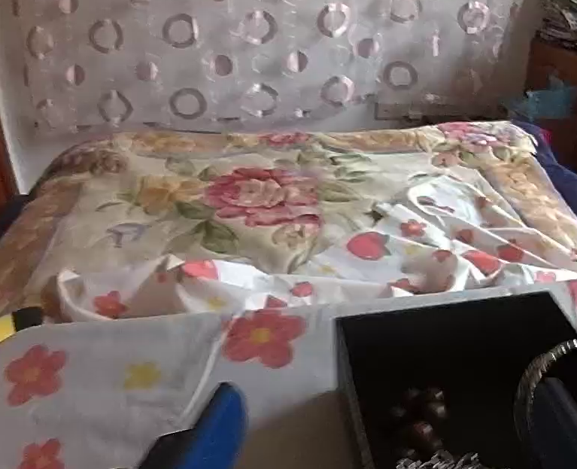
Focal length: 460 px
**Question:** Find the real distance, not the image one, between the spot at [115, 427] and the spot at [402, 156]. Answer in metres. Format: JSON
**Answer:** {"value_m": 1.063}

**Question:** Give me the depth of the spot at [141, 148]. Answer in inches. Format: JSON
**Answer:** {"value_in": 47.5}

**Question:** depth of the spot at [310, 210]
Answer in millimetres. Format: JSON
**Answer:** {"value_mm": 971}

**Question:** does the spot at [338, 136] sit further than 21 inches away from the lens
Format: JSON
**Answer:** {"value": true}

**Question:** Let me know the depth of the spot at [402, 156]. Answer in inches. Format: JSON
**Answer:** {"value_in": 46.4}

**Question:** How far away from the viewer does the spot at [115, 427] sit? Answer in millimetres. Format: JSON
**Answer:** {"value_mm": 246}

